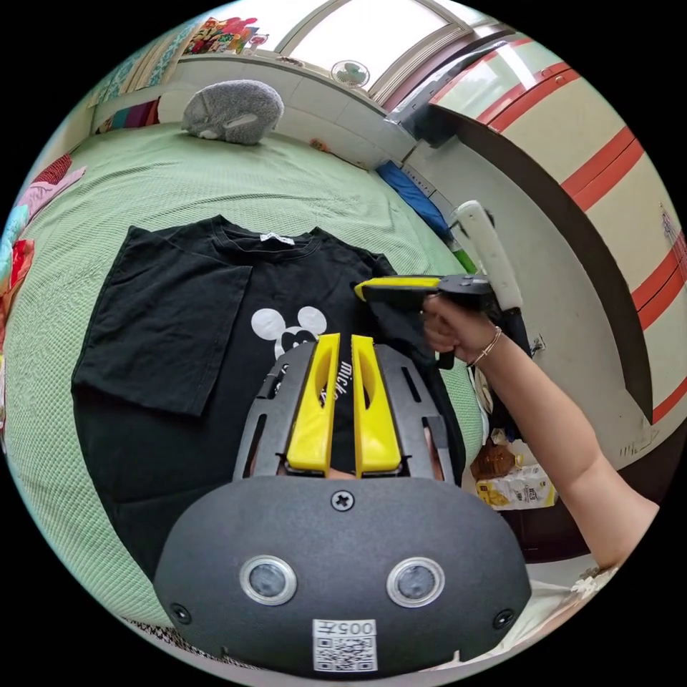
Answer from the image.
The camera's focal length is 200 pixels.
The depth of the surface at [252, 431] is 6.9cm.
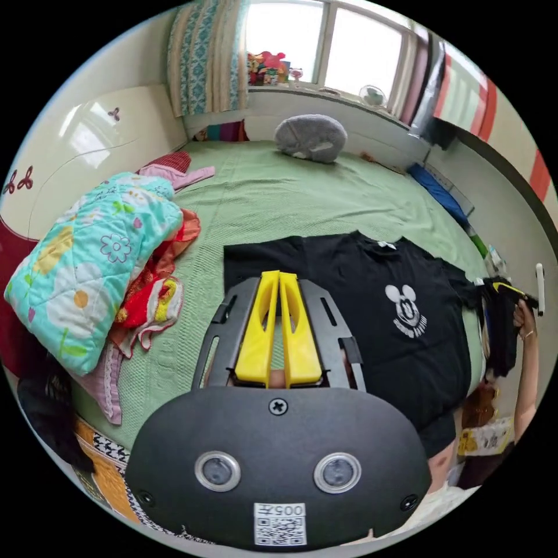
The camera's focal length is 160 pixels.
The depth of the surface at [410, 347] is 29.3cm.
